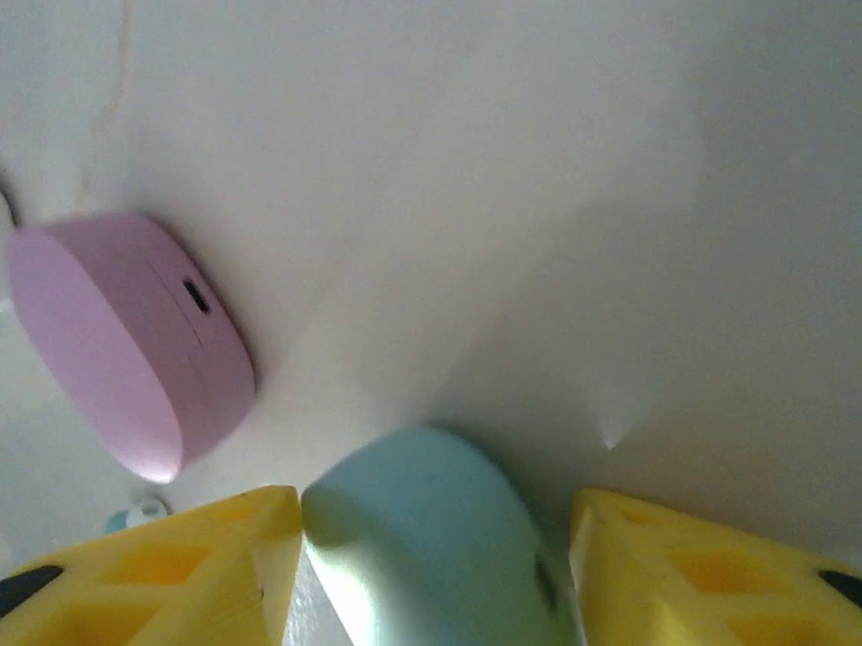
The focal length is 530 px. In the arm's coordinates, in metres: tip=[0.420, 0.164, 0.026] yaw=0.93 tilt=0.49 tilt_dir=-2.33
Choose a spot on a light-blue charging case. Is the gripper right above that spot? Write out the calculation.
Light-blue charging case: pixel (428, 552)
Where the gripper would land: (436, 512)
Gap right in the picture ≈ 0.007 m
Gap up in the picture ≈ 0.006 m, after correcting for the viewing angle (in raw pixels, the point is below the landing spot)
Picture right, in the arm's axes = (cos(yaw), sin(yaw)) = (cos(0.93), sin(0.93)) = (0.598, 0.802)
Picture up, in the arm's axes = (-sin(yaw), cos(yaw)) = (-0.802, 0.598)
Move = gap right × picture right + gap up × picture up = 0.007 × (0.598, 0.802) + 0.006 × (-0.802, 0.598) = (-0.001, 0.009) m
Goal = tip + move = (0.420, 0.164) + (-0.001, 0.009) = (0.419, 0.173) m
Distance to move = √((-0.001)² + 0.009²) = 0.009 m
Lined up (within 0.02 m)? 0.009 < 0.02, so yes
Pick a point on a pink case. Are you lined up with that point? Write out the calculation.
Pink case: pixel (121, 315)
Where the gripper would land: (436, 512)
Gap right in the picture ≈ -0.058 m
Gap up in the picture ≈ 0.031 m
Picture right, in the arm's axes = (cos(yaw), sin(yaw)) = (cos(0.93), sin(0.93)) = (0.598, 0.802)
Picture up, in the arm's axes = (-sin(yaw), cos(yaw)) = (-0.802, 0.598)
Move = gap right × picture right + gap up × picture up = -0.058 × (0.598, 0.802) + 0.031 × (-0.802, 0.598) = (-0.060, -0.028) m
Goal = tip + move = (0.420, 0.164) + (-0.060, -0.028) = (0.360, 0.136) m
Distance to move = √((-0.060)² + (-0.028)²) = 0.066 m
Lined up (within 0.02 m)? 0.066 ≥ 0.02, so no
